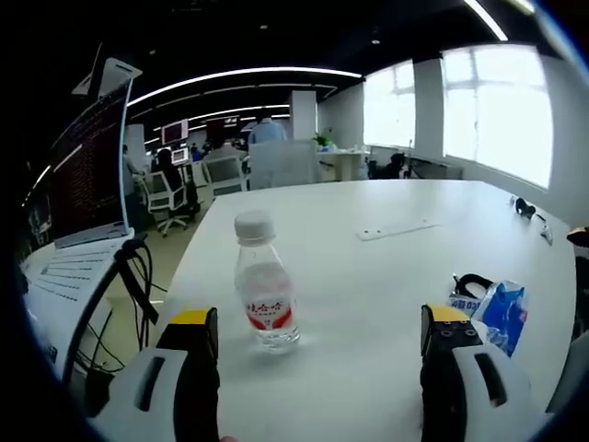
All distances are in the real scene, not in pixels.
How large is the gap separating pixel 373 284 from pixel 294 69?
4.299m

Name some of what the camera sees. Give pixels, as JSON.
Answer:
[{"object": "blue packet", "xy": [502, 313]}, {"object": "laptop", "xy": [87, 180]}, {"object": "small water bottle", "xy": [266, 293]}]

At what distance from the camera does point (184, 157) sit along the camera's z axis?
251.0cm

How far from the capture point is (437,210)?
25.34 inches

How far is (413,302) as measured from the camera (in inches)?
10.77

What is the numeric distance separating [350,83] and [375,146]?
2724 millimetres

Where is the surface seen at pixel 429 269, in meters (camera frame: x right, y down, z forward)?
(0.240, 0.089, 0.345)

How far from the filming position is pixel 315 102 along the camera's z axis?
4913 millimetres

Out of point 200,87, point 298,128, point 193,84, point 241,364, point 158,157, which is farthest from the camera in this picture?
point 298,128

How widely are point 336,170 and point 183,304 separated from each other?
460.6 cm

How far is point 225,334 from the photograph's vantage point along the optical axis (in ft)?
0.748

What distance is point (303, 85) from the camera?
423.8cm

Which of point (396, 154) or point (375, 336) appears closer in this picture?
point (375, 336)

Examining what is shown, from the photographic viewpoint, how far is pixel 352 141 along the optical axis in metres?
4.604

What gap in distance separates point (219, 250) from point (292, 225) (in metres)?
0.216

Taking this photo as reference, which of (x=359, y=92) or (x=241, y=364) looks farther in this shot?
(x=359, y=92)

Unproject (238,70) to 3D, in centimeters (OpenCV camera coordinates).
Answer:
(-146.0, -305.0, 268.9)

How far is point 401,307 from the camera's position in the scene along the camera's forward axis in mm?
268
